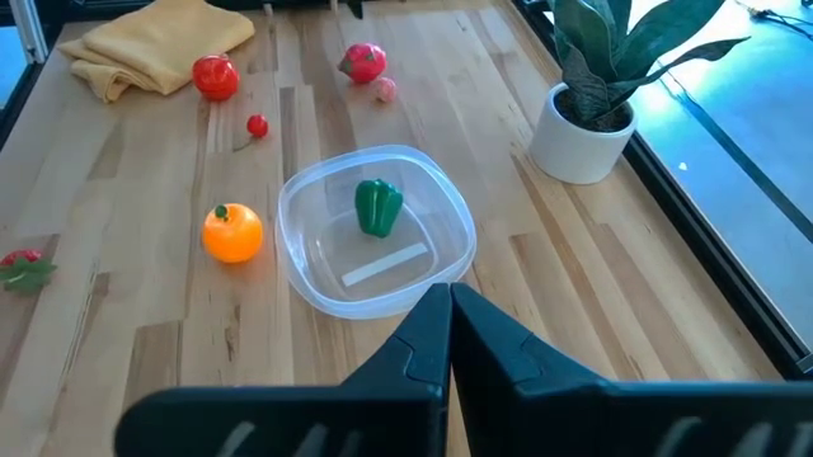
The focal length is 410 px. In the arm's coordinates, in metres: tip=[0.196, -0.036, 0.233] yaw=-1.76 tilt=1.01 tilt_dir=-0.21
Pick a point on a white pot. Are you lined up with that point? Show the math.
White pot: pixel (577, 152)
Spot straight below the gripper: (414, 454)
Offset right in the picture ≈ 0.179 m
Offset up in the picture ≈ 0.288 m
Picture right, in the arm's axes = (cos(yaw), sin(yaw)) = (cos(-1.76), sin(-1.76)) = (-0.188, -0.982)
Picture up, in the arm's axes = (-sin(yaw), cos(yaw)) = (0.982, -0.188)
Move = offset right × picture right + offset up × picture up = 0.179 × (-0.188, -0.982) + 0.288 × (0.982, -0.188) = (0.249, -0.230) m
Goal = tip + move = (0.196, -0.036) + (0.249, -0.230) = (0.445, -0.266) m
Length of the move = √(0.249² + (-0.230)²) = 0.339 m
Lined up (within 0.02 m)? 0.339 ≥ 0.02, so no
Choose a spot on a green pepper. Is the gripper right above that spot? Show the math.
Green pepper: pixel (379, 198)
Spot straight below the gripper: (414, 454)
Offset right in the picture ≈ -0.035 m
Offset up in the picture ≈ 0.212 m
Picture right, in the arm's axes = (cos(yaw), sin(yaw)) = (cos(-1.76), sin(-1.76)) = (-0.188, -0.982)
Picture up, in the arm's axes = (-sin(yaw), cos(yaw)) = (0.982, -0.188)
Move = offset right × picture right + offset up × picture up = -0.035 × (-0.188, -0.982) + 0.212 × (0.982, -0.188) = (0.215, -0.005) m
Goal = tip + move = (0.196, -0.036) + (0.215, -0.005) = (0.411, -0.041) m
Length of the move = √(0.215² + (-0.005)²) = 0.215 m
Lined up (within 0.02 m)? 0.215 ≥ 0.02, so no
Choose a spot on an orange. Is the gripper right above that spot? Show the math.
Orange: pixel (233, 224)
Spot straight below the gripper: (414, 454)
Offset right in the picture ≈ -0.165 m
Offset up in the picture ≈ 0.178 m
Picture right, in the arm's axes = (cos(yaw), sin(yaw)) = (cos(-1.76), sin(-1.76)) = (-0.188, -0.982)
Picture up, in the arm's axes = (-sin(yaw), cos(yaw)) = (0.982, -0.188)
Move = offset right × picture right + offset up × picture up = -0.165 × (-0.188, -0.982) + 0.178 × (0.982, -0.188) = (0.206, 0.129) m
Goal = tip + move = (0.196, -0.036) + (0.206, 0.129) = (0.402, 0.093) m
Length of the move = √(0.206² + 0.129²) = 0.243 m
Lined up (within 0.02 m)? 0.243 ≥ 0.02, so no
